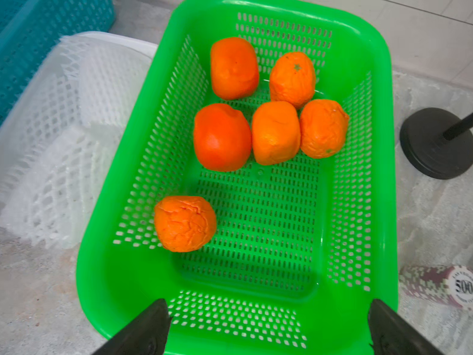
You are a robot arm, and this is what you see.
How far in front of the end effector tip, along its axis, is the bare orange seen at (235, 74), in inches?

9.6

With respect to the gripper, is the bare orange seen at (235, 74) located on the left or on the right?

left

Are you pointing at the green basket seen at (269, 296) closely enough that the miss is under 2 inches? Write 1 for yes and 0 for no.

0

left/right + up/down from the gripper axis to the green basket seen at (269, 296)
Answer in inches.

right by 0.1 and down by 5.2

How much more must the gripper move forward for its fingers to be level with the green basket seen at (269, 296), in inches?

4.3

